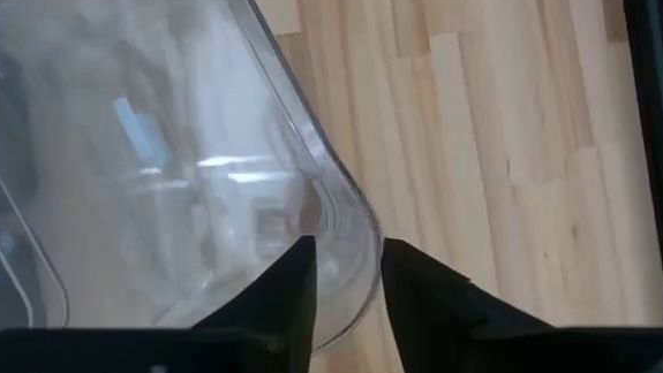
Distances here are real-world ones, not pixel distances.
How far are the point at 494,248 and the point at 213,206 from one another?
21.9 centimetres

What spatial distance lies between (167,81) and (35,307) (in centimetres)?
20.5

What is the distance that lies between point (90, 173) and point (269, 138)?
0.466 ft

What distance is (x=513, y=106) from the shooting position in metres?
0.294

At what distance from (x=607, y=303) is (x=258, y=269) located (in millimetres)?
274

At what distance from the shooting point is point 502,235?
0.295m

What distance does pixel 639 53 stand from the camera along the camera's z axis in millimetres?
294

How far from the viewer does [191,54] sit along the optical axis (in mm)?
282

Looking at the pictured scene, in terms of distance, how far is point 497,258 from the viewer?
0.295 m

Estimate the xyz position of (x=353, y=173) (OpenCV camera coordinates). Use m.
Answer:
(0.016, -0.010, 0.289)

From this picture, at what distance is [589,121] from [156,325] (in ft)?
1.221

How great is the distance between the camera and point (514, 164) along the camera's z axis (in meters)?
0.295

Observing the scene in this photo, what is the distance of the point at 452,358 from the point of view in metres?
0.066

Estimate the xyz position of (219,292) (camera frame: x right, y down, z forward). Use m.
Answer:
(-0.087, 0.082, 0.286)

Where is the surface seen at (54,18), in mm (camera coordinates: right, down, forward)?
(-214, -129, 278)

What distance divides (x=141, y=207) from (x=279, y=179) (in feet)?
0.359

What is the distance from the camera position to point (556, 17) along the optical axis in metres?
0.295

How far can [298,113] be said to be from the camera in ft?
0.941
